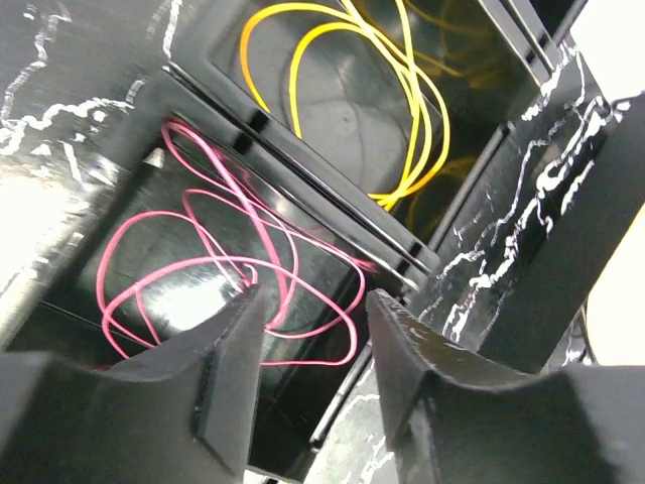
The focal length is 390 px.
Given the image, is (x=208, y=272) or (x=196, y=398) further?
(x=208, y=272)

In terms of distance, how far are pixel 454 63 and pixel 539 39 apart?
0.043 m

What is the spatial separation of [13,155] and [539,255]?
335mm

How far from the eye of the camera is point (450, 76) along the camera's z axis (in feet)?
0.745

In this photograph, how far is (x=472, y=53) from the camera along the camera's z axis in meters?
0.204

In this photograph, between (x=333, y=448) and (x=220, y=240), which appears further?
(x=333, y=448)

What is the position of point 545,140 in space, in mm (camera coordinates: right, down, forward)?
(182, -86, 319)

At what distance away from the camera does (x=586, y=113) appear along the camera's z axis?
33.4cm

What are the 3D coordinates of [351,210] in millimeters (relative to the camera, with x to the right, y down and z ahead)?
(11, -14, 161)

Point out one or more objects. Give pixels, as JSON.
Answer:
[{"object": "pink cable", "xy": [270, 245]}, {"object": "yellow cable", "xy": [294, 89]}]

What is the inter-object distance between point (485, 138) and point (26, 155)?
0.798 ft

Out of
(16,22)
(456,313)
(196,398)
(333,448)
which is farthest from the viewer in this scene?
(456,313)

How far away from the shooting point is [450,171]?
0.244m

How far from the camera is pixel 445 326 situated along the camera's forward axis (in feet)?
1.005

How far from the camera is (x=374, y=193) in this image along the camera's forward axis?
0.255 m

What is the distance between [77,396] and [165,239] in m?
0.180

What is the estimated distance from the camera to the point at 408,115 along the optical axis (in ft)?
0.839

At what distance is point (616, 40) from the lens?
0.974ft
